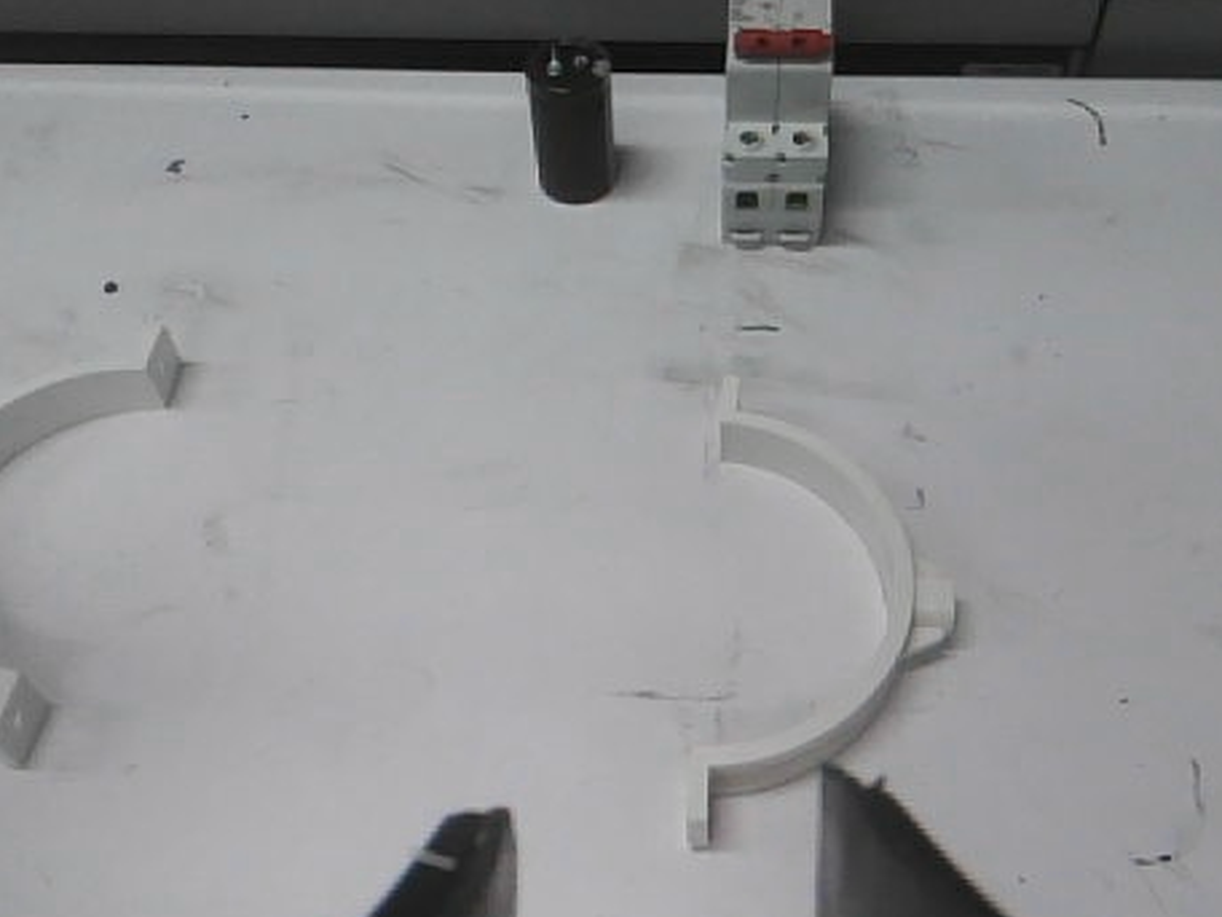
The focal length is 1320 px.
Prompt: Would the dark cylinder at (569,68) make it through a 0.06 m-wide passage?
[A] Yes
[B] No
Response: A

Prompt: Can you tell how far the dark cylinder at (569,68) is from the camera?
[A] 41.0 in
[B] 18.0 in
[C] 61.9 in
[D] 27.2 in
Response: B

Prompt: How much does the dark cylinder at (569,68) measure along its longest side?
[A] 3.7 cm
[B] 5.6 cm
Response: B

